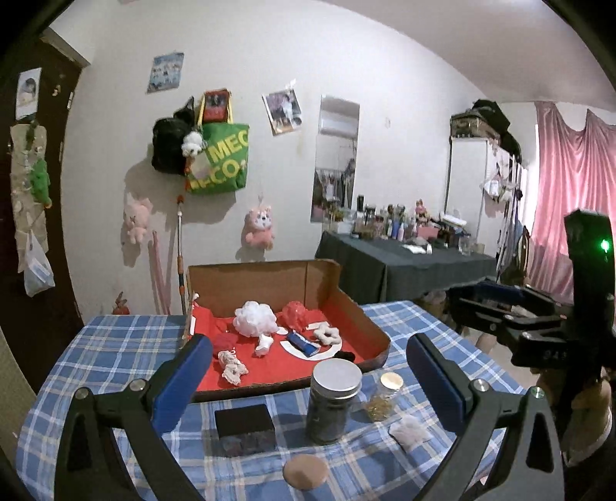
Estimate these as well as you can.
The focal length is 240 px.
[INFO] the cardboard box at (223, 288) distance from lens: 0.520 meters.
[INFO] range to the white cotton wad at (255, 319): 0.455 meters.
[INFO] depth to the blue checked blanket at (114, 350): 0.352 meters.
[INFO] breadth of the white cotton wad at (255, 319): 0.087 meters.
